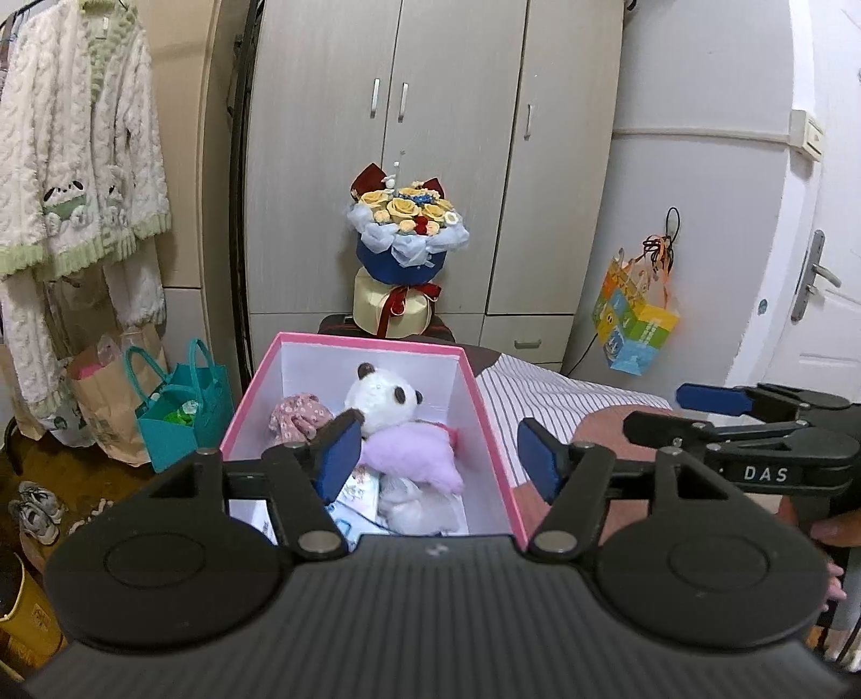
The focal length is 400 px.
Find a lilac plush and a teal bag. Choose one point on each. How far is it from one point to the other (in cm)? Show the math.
Lilac plush: pixel (417, 452), depth ≈ 32.1 cm
Teal bag: pixel (168, 442), depth ≈ 78.8 cm
Gap across the image ≈ 65.1 cm
Depth gap = 78.8 − 32.1 = 46.7 cm
Total distance = √(gap across the image² + depth gap²) = √(65.1² + 46.7²) = 80.1 cm
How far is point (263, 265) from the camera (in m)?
1.002
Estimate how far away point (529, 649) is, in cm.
3.6
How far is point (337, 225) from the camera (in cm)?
100.8
